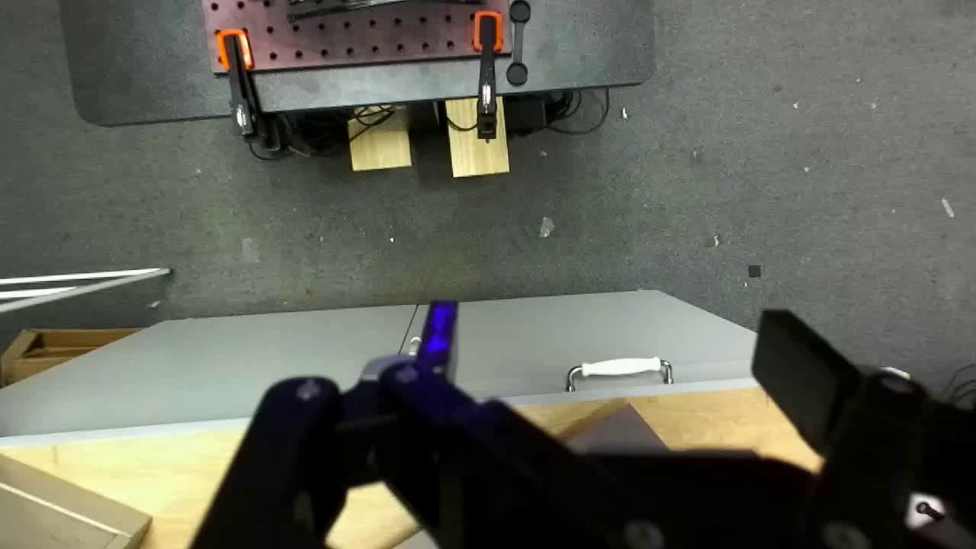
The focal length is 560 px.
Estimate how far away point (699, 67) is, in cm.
158.7
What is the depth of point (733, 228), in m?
1.632
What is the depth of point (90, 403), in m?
0.841
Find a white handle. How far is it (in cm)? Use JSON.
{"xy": [621, 367], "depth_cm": 69.8}
